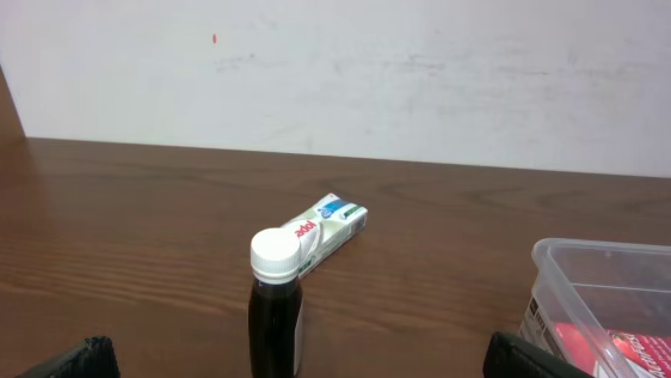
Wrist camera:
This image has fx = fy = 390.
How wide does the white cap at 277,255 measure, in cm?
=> It measures about 2.9 centimeters.
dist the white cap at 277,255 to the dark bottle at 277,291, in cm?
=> approx 2.3 centimeters
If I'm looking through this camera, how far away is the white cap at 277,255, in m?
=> 0.226 meters, roughly.
